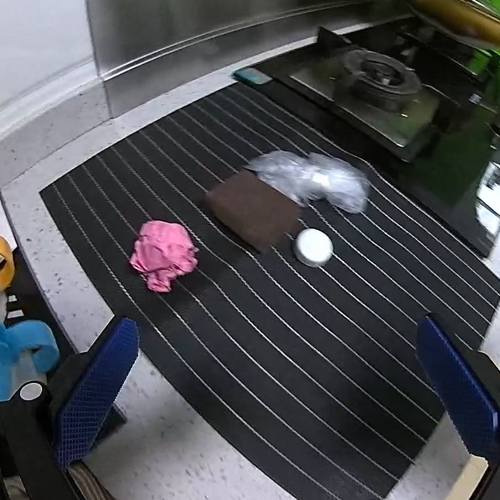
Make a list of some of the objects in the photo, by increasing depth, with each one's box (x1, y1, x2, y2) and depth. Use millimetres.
- pink crumpled cloth: [130, 220, 197, 292], 249 mm
- brown sponge: [205, 170, 301, 252], 289 mm
- white round cap: [295, 229, 333, 267], 295 mm
- clear plastic bag: [247, 151, 370, 213], 314 mm

